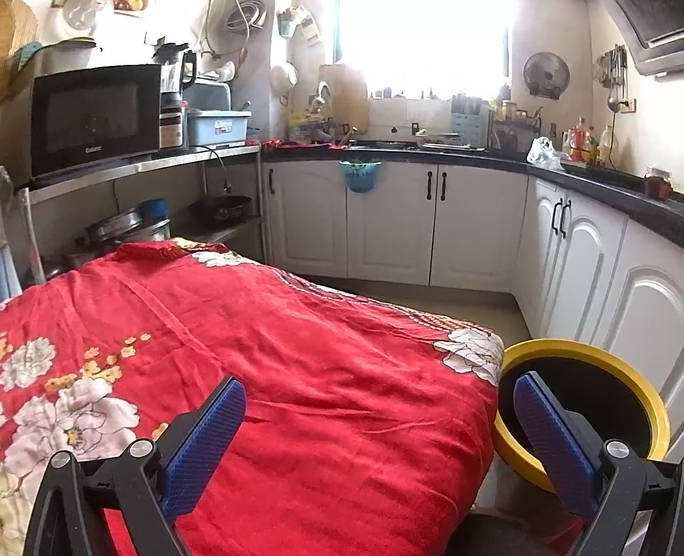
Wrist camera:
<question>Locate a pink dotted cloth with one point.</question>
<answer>I don't see the pink dotted cloth anywhere in the frame.</answer>
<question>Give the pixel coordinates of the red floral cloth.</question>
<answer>269,378</answer>
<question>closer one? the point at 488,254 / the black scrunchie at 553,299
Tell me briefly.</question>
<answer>I can't spot any black scrunchie.</answer>
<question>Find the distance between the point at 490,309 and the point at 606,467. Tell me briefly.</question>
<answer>That's roughly 158.0 centimeters.</answer>
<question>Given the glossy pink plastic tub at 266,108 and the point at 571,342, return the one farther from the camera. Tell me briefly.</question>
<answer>I can't answer that: there isn't a glossy pink plastic tub in the photo.</answer>
